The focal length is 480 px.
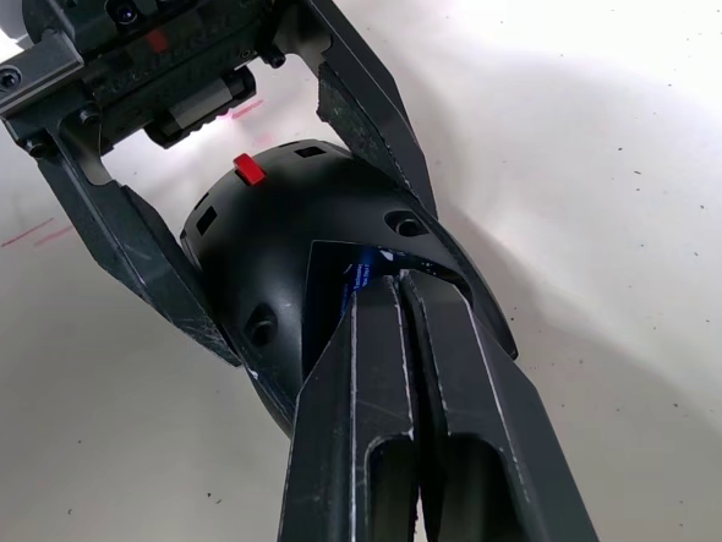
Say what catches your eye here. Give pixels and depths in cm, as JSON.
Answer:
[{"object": "battery", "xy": [361, 271], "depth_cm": 10.6}]

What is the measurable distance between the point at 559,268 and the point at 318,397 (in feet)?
0.281

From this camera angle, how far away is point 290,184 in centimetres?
12.3

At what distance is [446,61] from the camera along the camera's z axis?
180 mm

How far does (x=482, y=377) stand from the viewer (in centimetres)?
6.5

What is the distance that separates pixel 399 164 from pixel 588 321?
5.9cm

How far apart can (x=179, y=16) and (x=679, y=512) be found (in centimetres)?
15.1

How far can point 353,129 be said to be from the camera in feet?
0.424

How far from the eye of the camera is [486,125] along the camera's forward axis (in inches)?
6.24

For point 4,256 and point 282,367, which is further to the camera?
point 4,256

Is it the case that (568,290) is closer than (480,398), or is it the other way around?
(480,398)

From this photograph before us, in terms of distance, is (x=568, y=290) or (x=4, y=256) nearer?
(x=568, y=290)

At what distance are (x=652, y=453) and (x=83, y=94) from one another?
0.488 feet

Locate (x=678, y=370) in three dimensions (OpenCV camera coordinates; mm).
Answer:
(70, 22, 108)

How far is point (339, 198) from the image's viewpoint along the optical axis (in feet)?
0.382

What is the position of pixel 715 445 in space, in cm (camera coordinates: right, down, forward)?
(7.1, 3.5, 9.9)

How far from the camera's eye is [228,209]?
0.126 meters

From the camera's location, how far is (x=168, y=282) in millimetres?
106
